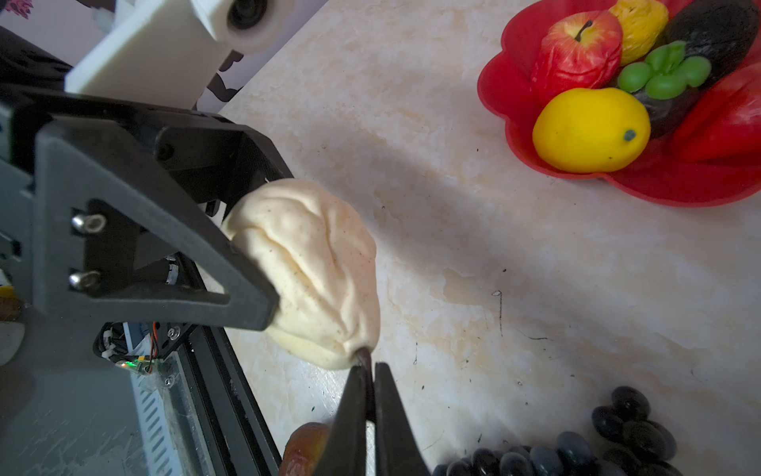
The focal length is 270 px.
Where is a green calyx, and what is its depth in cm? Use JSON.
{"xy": [664, 73], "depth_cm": 19.9}
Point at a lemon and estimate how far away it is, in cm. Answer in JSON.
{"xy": [593, 124], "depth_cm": 18.8}
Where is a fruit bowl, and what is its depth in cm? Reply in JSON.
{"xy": [664, 181], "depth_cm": 20.5}
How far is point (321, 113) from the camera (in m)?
0.417
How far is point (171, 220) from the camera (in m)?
0.085
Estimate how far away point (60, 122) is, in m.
0.076
